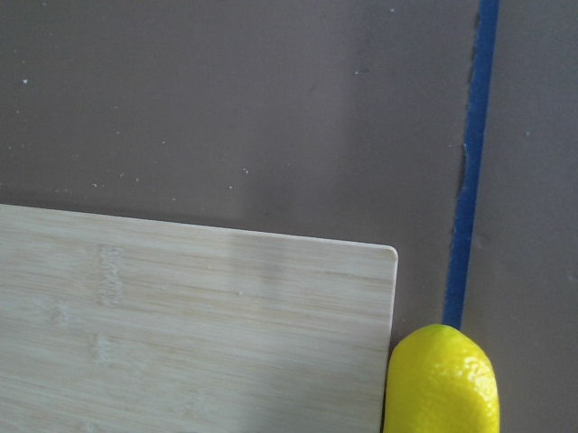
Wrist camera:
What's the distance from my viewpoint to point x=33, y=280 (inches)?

Somewhere near 10.9 inches.

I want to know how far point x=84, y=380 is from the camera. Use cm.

Maybe 26.9 centimetres.

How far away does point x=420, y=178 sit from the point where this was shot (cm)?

Roughly 23.9 centimetres from the viewpoint.

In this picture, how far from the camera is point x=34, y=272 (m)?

Close to 0.276 metres.

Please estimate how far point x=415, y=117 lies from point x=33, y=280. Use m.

It comes to 0.264 metres.

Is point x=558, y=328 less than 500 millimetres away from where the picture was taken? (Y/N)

Y

